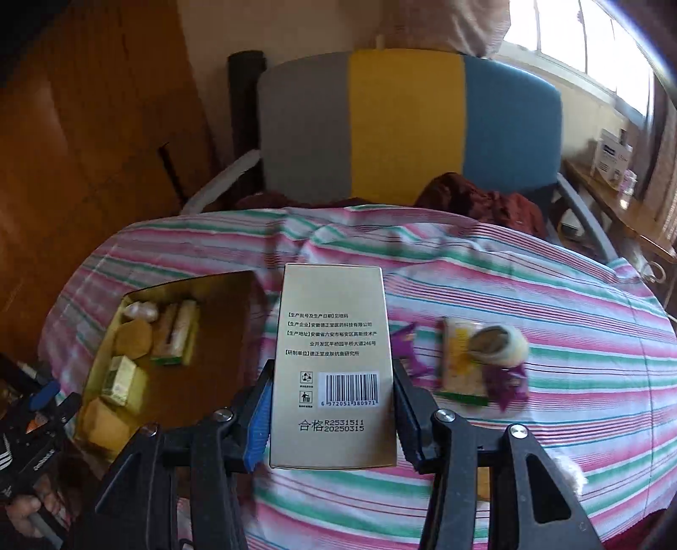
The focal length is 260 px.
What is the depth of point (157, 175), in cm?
91.6
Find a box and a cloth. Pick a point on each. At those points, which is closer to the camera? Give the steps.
Box: pixel (332, 368), depth ≈ 10.4 cm
Cloth: pixel (550, 296), depth ≈ 30.8 cm
Depths: 10.4 < 30.8
Answer: box
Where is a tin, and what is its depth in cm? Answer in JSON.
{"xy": [127, 298], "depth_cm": 35.0}
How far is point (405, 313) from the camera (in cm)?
32.2
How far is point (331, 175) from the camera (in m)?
0.879
